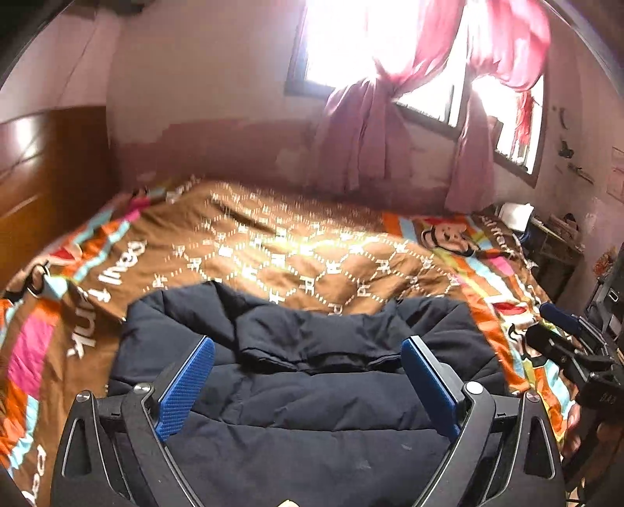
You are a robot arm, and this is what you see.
[request] Not the pixel distance, the real one: how far is the surface at (335, 292) from the surface at (417, 360)?
[reply] 32.2cm
[request] Report the depth value at the surface at (493, 164).
[reply] 95.3cm
[request] Of the two, the surface at (335, 292) and the surface at (215, 159), which one is farther back?
[reply] the surface at (215, 159)
[request] please estimate depth for the surface at (301, 373)
[reply] 23.0cm
[request] Which is closer to the camera if you compare the surface at (417, 360) and the surface at (287, 138)?
[reply] the surface at (417, 360)
[request] What depth would a depth sensor at the camera report for the surface at (460, 228)?
[reply] 98.0cm
[request] Give the 3D distance separating the surface at (493, 164) and the surface at (287, 138).
[reply] 113.2cm
[request] what is distance between the surface at (301, 373) and the surface at (215, 159)
[reply] 100.7cm
